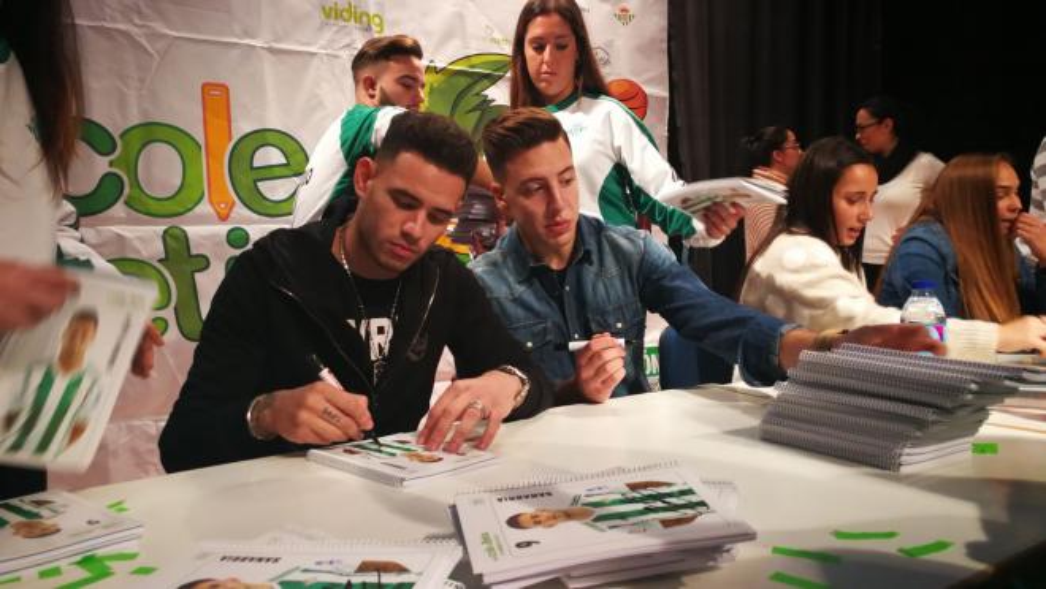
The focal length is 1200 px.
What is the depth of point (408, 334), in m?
1.865
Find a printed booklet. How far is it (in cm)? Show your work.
Position in the image: (398, 459)
Endpoints: (306, 456), (493, 463)
Apparent size = √((493 - 306)² + (463 - 456)²) = 187 px
Real size ≈ 23.9 cm
Distance from the camera = focal length × real size / apparent size = 1200 × 23.9 / 187 = 153.4 cm
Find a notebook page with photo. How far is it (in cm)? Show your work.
Position in the image: (591, 521)
Endpoints: (461, 534), (747, 524)
Apparent size = √((747 - 461)² + (534 - 524)²) = 286 px
Real size ≈ 29.9 cm
Distance from the camera = focal length × real size / apparent size = 1200 × 29.9 / 286 = 125.5 cm
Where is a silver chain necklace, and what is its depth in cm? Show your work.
Position in the image: (355, 290)
Endpoints: (343, 225), (384, 374)
Apparent size = √((384 - 343)² + (374 - 225)²) = 155 px
Real size ≈ 24.0 cm
Distance from the camera = focal length × real size / apparent size = 1200 × 24.0 / 155 = 185.8 cm
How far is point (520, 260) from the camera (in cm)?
221.0
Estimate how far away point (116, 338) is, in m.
1.251
